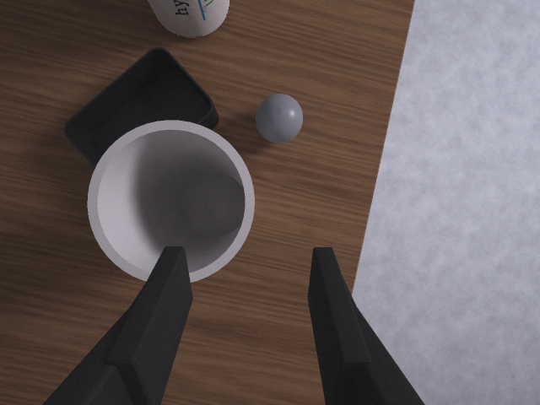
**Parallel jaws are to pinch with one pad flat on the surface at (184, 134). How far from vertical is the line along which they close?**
About 88 degrees.

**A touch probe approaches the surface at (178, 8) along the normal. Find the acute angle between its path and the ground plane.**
About 0 degrees.

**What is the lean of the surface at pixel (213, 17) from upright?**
About 0 degrees.

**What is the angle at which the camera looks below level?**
About 87 degrees.

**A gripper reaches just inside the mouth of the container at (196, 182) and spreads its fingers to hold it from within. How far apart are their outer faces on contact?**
About 3 inches.

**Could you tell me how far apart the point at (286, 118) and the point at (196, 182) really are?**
About 4 inches.

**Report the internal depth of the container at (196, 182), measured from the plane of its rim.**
About 5 inches.

